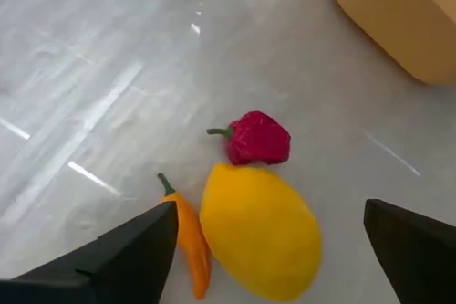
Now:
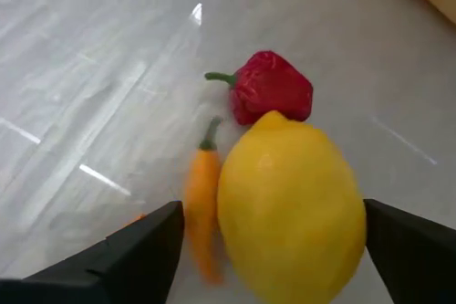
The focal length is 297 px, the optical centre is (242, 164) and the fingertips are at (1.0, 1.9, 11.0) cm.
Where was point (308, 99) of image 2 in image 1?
[287, 146]
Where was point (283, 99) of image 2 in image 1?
[267, 150]
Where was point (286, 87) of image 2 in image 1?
[270, 139]
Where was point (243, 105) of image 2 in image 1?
[237, 154]
